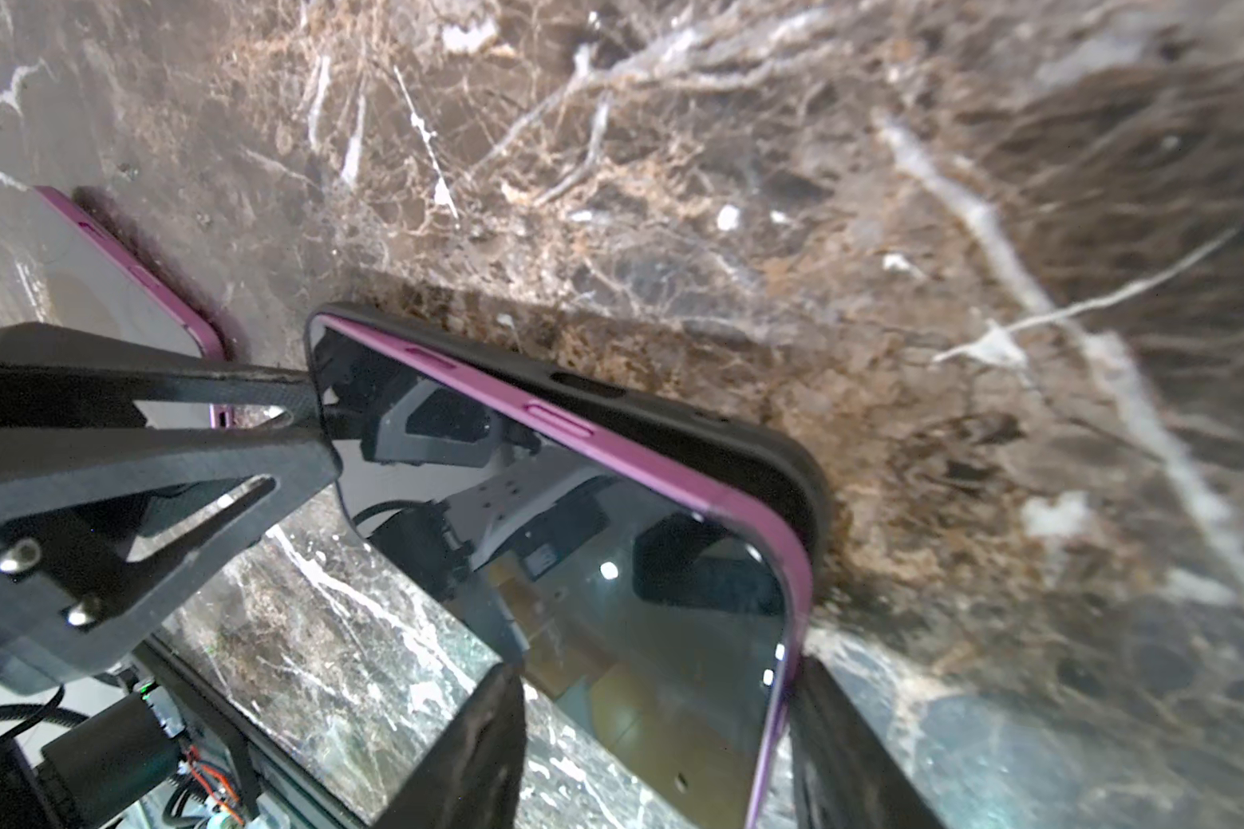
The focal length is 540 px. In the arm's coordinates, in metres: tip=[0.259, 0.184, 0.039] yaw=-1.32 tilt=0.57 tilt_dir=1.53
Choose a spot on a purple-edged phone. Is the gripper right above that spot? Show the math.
Purple-edged phone: pixel (632, 581)
Where the gripper would land: (718, 591)
Error right in the picture ≈ -0.009 m
Error up in the picture ≈ 0.014 m
Picture right, in the arm's axes = (cos(yaw), sin(yaw)) = (cos(-1.32), sin(-1.32)) = (0.248, -0.969)
Picture up, in the arm's axes = (-sin(yaw), cos(yaw)) = (0.969, 0.248)
Move = error right × picture right + error up × picture up = -0.009 × (0.248, -0.969) + 0.014 × (0.969, 0.248) = (0.011, 0.012) m
New position = tip + move = (0.259, 0.184) + (0.011, 0.012) = (0.270, 0.196) m
Length of the move = √(0.011² + 0.012²) = 0.016 m
Lined up (within 0.02 m)? 0.016 < 0.02, so yes
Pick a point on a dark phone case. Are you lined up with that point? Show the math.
Dark phone case: pixel (744, 455)
Where the gripper would land: (718, 591)
Error right in the picture ≈ 0.007 m
Error up in the picture ≈ 0.036 m
Picture right, in the arm's axes = (cos(yaw), sin(yaw)) = (cos(-1.32), sin(-1.32)) = (0.248, -0.969)
Picture up, in the arm's axes = (-sin(yaw), cos(yaw)) = (0.969, 0.248)
Move = error right × picture right + error up × picture up = 0.007 × (0.248, -0.969) + 0.036 × (0.969, 0.248) = (0.037, 0.002) m
New position = tip + move = (0.259, 0.184) + (0.037, 0.002) = (0.296, 0.186) m
Length of the move = √(0.037² + 0.002²) = 0.037 m
Lined up (within 0.02 m)? 0.037 ≥ 0.02, so no
